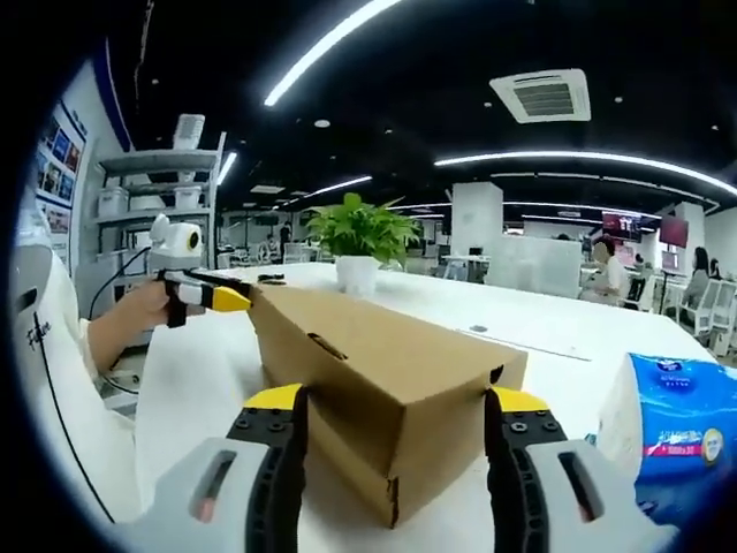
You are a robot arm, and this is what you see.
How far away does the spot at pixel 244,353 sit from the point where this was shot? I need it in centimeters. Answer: 34.2 cm, roughly.
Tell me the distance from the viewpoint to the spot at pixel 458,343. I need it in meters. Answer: Depth: 0.137 m.
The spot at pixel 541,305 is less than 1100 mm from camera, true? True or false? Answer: true
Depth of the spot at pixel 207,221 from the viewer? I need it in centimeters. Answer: The spot at pixel 207,221 sits about 175.4 cm away.
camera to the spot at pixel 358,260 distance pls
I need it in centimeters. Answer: That's 76.6 cm.
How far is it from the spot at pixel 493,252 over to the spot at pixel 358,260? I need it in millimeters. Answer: Just about 707 mm.
